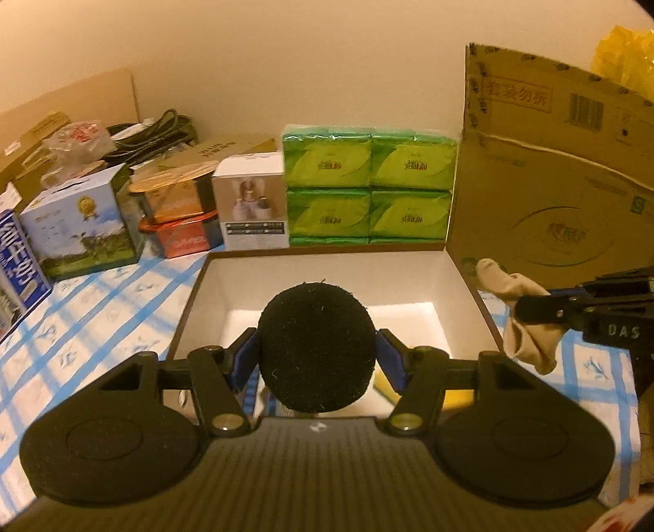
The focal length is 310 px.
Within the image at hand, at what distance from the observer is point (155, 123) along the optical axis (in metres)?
1.121

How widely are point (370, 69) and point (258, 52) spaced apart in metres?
0.431

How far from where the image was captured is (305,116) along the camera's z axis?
102.5 cm

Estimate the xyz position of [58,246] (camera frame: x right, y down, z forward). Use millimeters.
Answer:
(-593, -30, 511)

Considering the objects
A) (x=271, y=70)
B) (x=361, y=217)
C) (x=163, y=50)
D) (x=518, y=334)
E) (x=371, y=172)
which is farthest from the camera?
(x=163, y=50)

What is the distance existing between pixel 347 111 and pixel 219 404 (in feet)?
3.447

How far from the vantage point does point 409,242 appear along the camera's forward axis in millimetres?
410

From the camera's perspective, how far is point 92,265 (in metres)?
0.563

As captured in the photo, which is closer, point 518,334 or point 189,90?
point 518,334

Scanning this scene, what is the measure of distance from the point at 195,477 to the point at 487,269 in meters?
0.214

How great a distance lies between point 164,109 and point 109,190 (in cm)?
102.3

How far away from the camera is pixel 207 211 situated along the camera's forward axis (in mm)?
586

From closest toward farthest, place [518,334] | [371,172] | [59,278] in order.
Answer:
1. [518,334]
2. [371,172]
3. [59,278]

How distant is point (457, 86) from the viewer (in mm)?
762

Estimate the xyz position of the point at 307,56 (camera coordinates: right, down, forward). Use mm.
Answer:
(-34, -695, 881)

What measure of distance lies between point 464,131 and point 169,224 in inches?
21.89

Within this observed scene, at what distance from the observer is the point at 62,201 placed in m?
0.469

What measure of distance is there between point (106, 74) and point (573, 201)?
1.837 metres

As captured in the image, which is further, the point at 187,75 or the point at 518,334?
the point at 187,75

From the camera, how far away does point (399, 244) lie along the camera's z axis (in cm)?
41.1

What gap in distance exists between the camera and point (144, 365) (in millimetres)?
79

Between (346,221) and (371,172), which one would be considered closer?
(371,172)

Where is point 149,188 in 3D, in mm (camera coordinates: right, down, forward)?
(-324, -135, 513)
